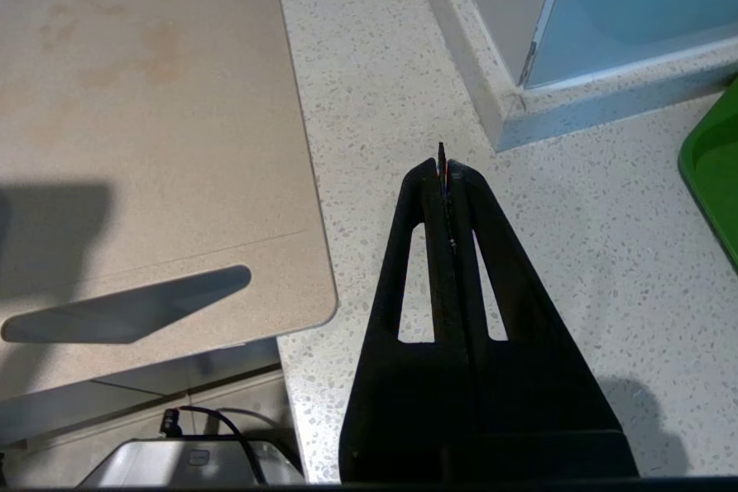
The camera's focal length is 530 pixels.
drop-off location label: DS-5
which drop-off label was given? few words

DS-5

What's the spatial distance between the cutting board near (111, 128) and the slot handle near (128, 306) in cm?

12.9

From this photo, how wide is the slot handle near (128, 306) in cm?

3.1

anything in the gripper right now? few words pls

Nothing obvious, jaws look closed

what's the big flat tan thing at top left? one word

Board

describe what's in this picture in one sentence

A closed black gripper hangs over a speckled light countertop, with a tan board with a slot in it on the left and part of a green object at the right edge.

